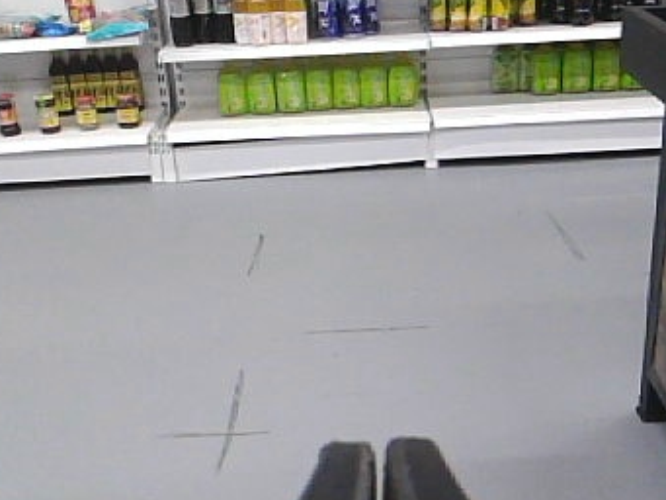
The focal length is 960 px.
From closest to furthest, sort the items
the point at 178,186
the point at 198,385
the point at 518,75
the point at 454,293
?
the point at 198,385, the point at 454,293, the point at 178,186, the point at 518,75

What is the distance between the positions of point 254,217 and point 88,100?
860mm

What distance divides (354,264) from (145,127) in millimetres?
1161

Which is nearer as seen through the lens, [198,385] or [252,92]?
[198,385]

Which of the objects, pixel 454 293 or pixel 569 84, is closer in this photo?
pixel 454 293

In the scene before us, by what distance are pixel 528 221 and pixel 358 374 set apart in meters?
0.967

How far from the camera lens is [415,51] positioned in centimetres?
335.9

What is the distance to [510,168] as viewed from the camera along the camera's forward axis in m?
3.191

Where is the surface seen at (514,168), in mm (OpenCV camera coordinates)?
(600, -269, 3189)

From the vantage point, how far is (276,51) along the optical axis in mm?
3188

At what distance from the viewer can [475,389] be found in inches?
75.71

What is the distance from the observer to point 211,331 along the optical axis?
2.231 m

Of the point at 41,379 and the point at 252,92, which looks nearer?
the point at 41,379

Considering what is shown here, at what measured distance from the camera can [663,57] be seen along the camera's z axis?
4.558ft

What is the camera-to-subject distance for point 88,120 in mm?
3343

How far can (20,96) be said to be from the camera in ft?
11.620

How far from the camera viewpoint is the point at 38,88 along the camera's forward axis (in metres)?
3.542

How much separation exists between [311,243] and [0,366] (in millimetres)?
905

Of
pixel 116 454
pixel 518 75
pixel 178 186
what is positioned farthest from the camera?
pixel 518 75

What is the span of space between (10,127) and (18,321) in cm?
117.5

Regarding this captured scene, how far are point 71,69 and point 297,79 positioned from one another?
0.794 metres

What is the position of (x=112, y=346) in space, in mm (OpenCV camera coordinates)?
(-494, 218, 2189)

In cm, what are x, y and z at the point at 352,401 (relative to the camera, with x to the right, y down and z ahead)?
(3.7, 30.0, 190.7)
